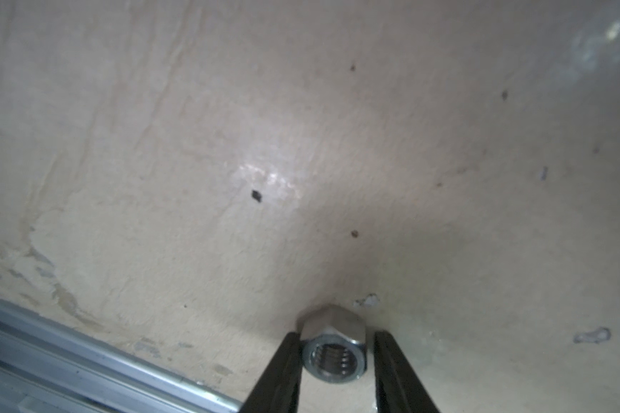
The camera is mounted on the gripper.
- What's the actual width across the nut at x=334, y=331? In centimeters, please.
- 2cm
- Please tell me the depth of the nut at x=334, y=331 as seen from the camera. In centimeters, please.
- 9cm
